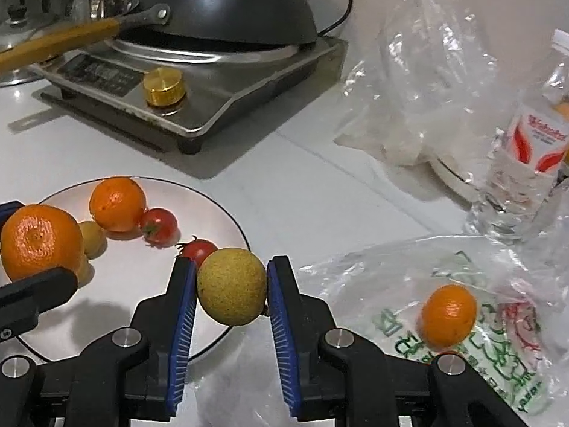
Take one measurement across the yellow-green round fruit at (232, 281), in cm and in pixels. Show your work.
Real size: about 2.6 cm
Edges: (232, 247), (232, 326)
Apparent size = 326 - 247 = 79 px
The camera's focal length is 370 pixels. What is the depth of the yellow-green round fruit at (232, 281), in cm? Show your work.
Depth = focal length * real size / apparent size = 370 * 2.6 / 79 = 12.2 cm
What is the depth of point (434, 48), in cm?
29.1
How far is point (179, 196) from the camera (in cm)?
29.9
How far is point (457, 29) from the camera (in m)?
0.278
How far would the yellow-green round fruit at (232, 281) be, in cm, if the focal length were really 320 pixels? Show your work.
Depth = focal length * real size / apparent size = 320 * 2.6 / 79 = 10.5 cm
